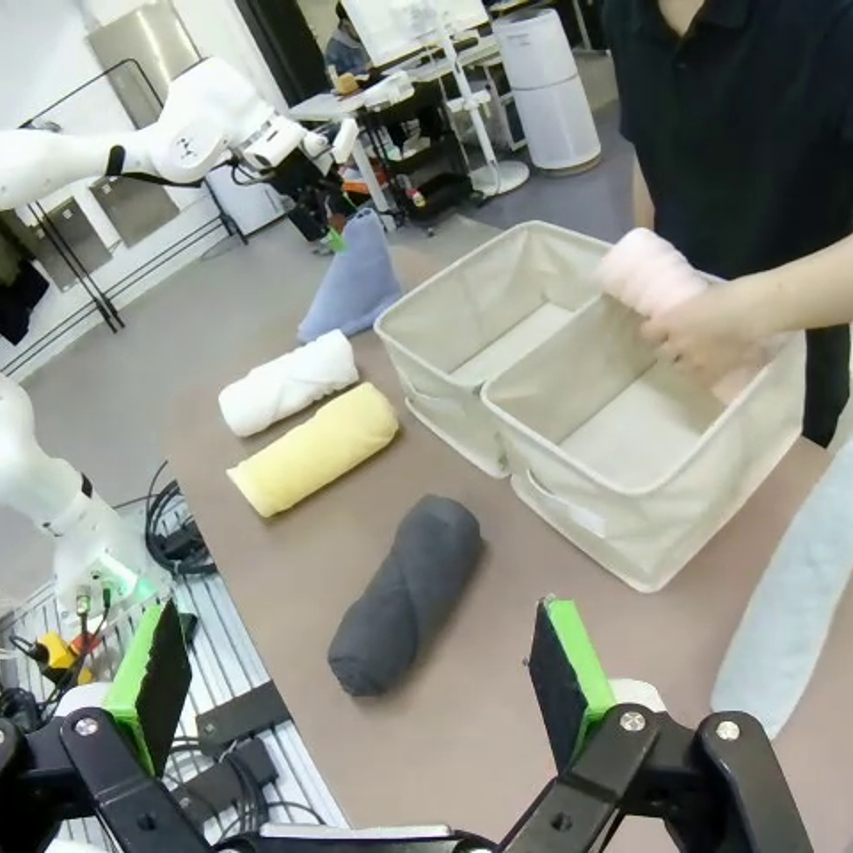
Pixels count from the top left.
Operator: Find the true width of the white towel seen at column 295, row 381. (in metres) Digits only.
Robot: 0.082
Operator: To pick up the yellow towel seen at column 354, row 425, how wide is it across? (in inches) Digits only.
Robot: 3.1
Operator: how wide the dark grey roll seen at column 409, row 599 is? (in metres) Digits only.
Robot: 0.080
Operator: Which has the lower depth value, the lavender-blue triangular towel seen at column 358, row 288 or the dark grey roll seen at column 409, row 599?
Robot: dark grey roll
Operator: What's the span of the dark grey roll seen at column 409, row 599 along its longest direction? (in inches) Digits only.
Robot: 8.2
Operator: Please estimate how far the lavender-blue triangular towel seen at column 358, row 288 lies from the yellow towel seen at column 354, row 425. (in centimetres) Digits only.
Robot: 31.1
